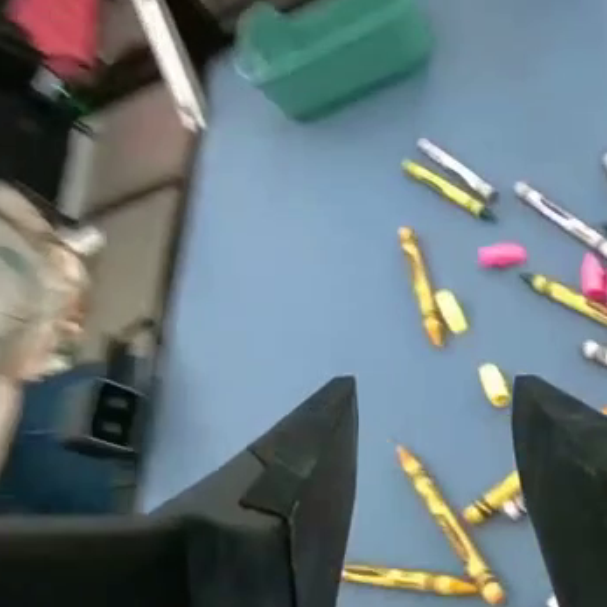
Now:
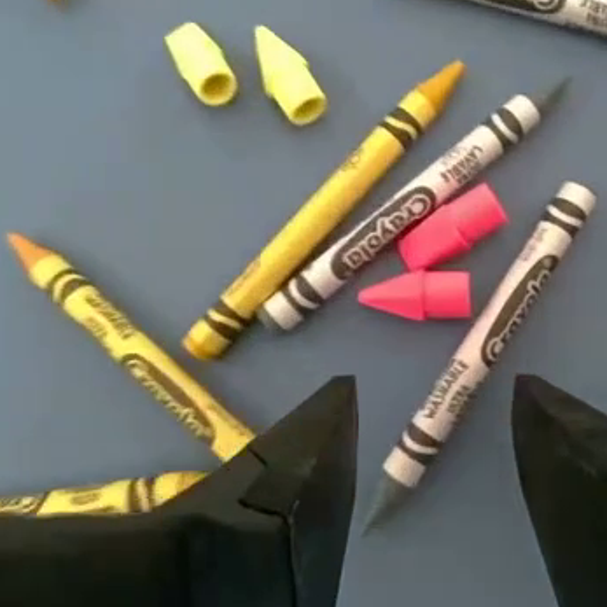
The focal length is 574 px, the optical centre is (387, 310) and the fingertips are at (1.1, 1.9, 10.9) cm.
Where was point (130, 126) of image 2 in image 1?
[458, 408]
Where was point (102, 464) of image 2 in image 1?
[416, 563]
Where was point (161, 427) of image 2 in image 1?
[447, 553]
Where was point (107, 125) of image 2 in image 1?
[448, 405]
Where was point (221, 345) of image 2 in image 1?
[480, 519]
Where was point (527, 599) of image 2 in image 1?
out of view
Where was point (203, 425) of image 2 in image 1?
[465, 556]
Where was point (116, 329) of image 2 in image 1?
[436, 500]
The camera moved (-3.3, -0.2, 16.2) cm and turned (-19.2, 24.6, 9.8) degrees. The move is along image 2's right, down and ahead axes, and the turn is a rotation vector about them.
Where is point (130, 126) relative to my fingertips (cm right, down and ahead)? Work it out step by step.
Match in image 1: (458, 408)
Lens distortion: small
With the camera's turn undone = (458, 408) rotated by (19.2, -24.6, -9.8) degrees = (204, 220)
Parallax in y = 220 - 126 = 94 px
Pixels from centre = 220 - 310 = -90 px
Depth = (focal length · move down - pixels from centre · move ahead) / parallax = (574 · (-0.2) - (-90) · 16.2) / 94 = (-114.8 - (-1458)) / 94 = 1343.2 / 94 = 14.3 cm
Right of the camera = (x - centre x) · depth / focal length = (130 - 387) · 14.3 / 574 = -6.4 cm
Down from the camera = (y - centre y) · depth / focal length = (126 - 310) · 14.3 / 574 = -4.6 cm
From the fingertips = (right, down, depth) - fingertips = (-6.4, -4.6, 14.3) - (1.1, 1.9, 10.9) = (-7.5, -6.5, 3.4) cm
Is that point where the fingertips would close? no
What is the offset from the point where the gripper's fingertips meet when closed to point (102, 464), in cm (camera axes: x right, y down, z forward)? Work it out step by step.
Match in image 1: (416, 563)
Lens distortion: small
With the camera's turn undone = (416, 563) rotated by (19.2, -24.6, -9.8) degrees = (193, 375)
Parallax in x = 193 - 102 = 91 px
Pixels from centre = 193 - 387 = -194 px
Depth = (focal length · move right - pixels from centre · move ahead) / parallax = (574 · (-3.3) - (-194) · 16.2) / 91 = (-1894.2 - (-3142.8)) / 91 = 1248.6 / 91 = 13.7 cm
Right of the camera = (x - centre x) · depth / focal length = (102 - 387) · 13.7 / 574 = -6.8 cm
Down from the camera = (y - centre y) · depth / focal length = (464 - 310) · 13.7 / 574 = 3.7 cm
From the fingertips = (right, down, depth) - fingertips = (-6.8, 3.7, 13.7) - (1.1, 1.9, 10.9) = (-7.9, 1.8, 2.8) cm
Is that point where the fingertips would close? no
